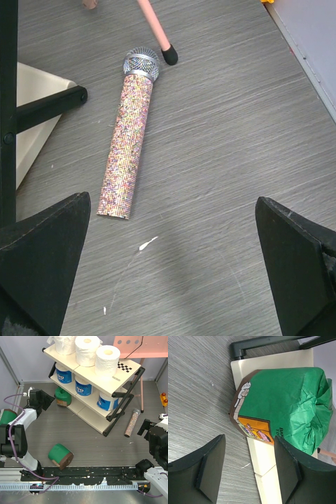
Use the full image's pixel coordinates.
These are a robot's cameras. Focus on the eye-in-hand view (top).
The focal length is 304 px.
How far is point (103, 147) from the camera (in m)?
0.407
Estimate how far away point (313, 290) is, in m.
0.088
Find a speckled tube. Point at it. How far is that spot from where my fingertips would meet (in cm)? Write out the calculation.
Where the fingertips would meet: pixel (169, 203), depth: about 14.9 cm
Speckled tube: pixel (128, 143), depth: about 36.8 cm
Ahead = object depth - fingertip depth = 36.8 - 14.9 = 21.9 cm
Right of the fingertips: about -5.5 cm
Down from the fingertips: about -4.7 cm
Straight-line distance = sqrt(ahead^2 + right^2 + down^2) = sqrt(21.9^2 + (-5.5)^2 + (-4.7)^2) = 23.1 cm
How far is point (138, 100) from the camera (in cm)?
38.6
